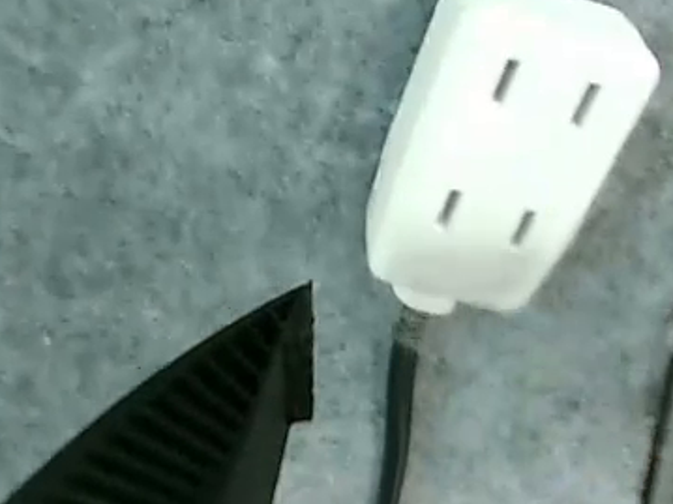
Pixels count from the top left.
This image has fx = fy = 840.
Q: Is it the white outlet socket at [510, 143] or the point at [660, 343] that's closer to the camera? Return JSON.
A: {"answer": "white outlet socket at [510, 143]"}
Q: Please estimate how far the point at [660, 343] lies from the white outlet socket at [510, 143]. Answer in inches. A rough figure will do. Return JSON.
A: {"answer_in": 3}
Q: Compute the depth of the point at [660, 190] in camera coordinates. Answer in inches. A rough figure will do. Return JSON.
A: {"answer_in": 6}
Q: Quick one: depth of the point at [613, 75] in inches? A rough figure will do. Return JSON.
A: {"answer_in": 5}
